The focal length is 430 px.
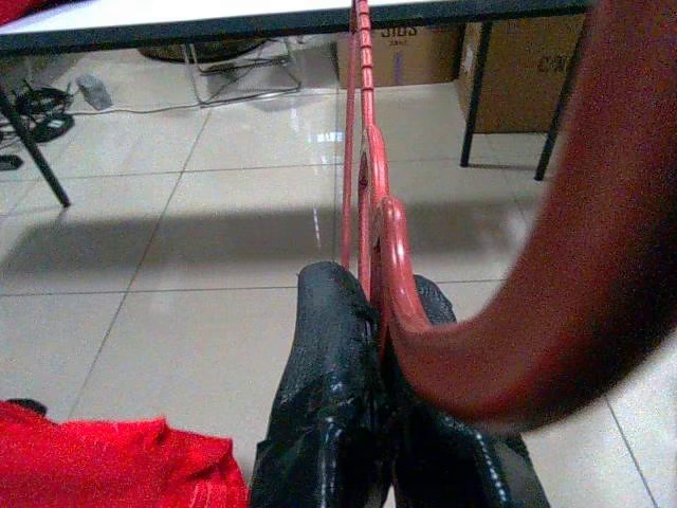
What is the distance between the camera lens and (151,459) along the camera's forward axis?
31.5 cm

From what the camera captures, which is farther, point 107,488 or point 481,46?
point 481,46

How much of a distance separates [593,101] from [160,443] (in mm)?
361

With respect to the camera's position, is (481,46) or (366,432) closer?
(366,432)

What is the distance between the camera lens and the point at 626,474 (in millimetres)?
756

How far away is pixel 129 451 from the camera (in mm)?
298

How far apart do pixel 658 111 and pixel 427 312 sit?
1.54 inches

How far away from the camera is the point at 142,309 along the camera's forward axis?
42.83 inches

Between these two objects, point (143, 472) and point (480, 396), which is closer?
point (480, 396)

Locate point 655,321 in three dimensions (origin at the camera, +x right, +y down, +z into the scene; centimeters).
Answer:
(3.9, 0.9, 5.3)

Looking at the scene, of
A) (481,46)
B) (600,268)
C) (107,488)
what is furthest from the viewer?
(481,46)

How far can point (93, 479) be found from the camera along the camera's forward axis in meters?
0.267

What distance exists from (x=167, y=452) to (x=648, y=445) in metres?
0.856

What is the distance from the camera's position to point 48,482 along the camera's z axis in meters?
0.247

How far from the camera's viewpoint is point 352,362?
6.4 cm

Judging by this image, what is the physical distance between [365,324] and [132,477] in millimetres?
301

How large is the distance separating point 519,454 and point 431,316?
0.080 feet

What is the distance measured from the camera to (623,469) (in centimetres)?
76.2

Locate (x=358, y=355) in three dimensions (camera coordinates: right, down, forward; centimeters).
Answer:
(0.3, 1.6, 6.5)

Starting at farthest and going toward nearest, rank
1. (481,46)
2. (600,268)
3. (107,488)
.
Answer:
(481,46), (107,488), (600,268)

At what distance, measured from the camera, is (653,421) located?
81.2 cm

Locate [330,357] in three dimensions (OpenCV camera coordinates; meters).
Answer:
(-0.001, 0.016, 0.064)

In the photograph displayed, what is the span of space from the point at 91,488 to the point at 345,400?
11.17 inches
